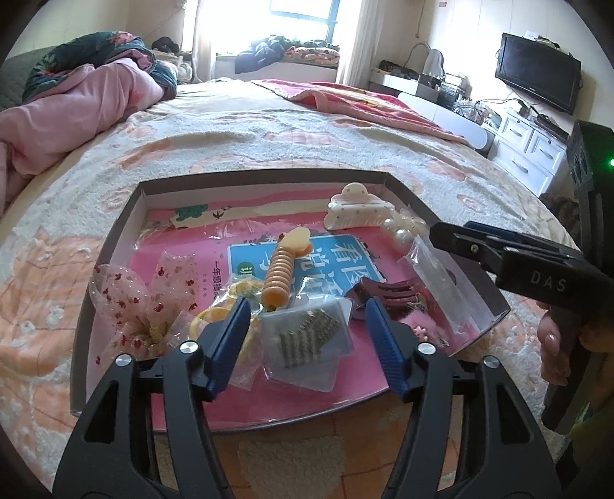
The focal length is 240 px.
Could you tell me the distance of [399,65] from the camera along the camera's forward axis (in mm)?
2138

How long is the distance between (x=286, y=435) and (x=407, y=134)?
798 mm

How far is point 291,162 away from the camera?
0.348 m

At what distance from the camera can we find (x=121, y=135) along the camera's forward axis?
0.385 metres

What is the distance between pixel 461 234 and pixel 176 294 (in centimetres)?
17.5

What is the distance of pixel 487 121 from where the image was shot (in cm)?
122.9

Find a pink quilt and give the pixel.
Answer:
(77, 100)

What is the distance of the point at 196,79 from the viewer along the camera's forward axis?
5.438 ft

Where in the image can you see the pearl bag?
(403, 230)

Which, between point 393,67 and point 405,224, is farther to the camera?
point 393,67

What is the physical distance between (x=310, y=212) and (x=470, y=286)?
0.181m

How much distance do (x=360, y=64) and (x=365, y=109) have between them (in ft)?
7.136

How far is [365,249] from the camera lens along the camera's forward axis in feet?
0.713

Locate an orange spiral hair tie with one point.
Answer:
(282, 276)

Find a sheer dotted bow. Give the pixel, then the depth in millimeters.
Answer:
(142, 299), 113 millimeters

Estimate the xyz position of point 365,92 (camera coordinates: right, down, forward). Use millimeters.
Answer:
(406, -1051, 1355)

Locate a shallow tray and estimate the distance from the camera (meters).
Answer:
[261, 180], 0.248 meters

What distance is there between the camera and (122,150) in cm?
33.8

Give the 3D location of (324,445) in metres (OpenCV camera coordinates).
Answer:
(0.010, 0.111, 0.095)

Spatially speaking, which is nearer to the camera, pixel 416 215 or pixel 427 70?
pixel 416 215

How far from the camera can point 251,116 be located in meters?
0.513

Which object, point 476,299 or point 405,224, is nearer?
point 476,299
